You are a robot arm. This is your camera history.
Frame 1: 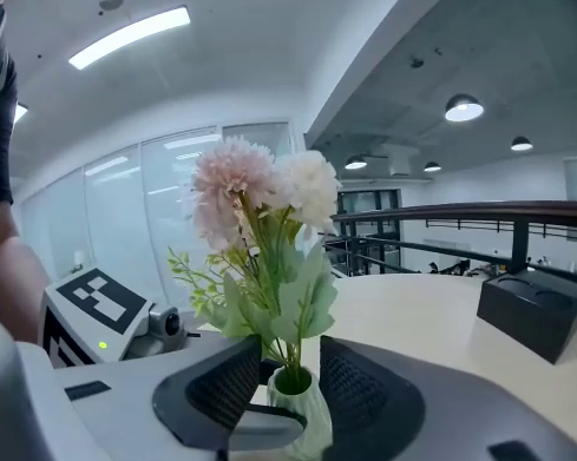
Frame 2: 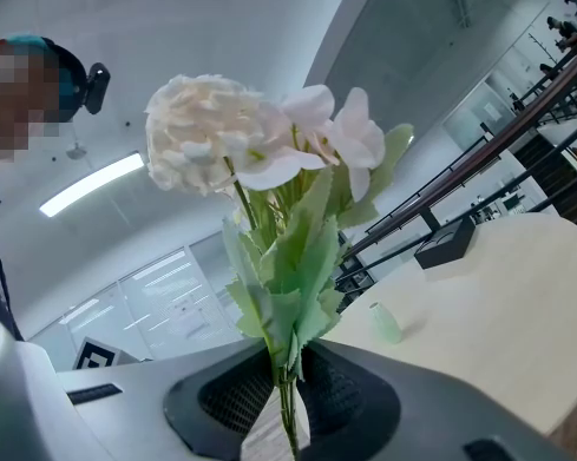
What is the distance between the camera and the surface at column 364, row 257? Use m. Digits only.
6.44

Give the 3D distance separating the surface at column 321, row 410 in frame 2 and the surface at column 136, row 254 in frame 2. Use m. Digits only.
2.92

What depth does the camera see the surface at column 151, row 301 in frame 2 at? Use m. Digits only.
1.87

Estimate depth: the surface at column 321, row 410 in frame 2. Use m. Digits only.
0.07

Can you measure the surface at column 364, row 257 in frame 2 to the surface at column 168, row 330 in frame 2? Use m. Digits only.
6.45

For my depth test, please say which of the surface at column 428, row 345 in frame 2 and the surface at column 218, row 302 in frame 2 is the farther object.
surface at column 218, row 302 in frame 2

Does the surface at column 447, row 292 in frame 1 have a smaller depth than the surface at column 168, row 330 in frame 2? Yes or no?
Yes

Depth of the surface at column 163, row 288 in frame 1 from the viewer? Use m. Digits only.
2.06

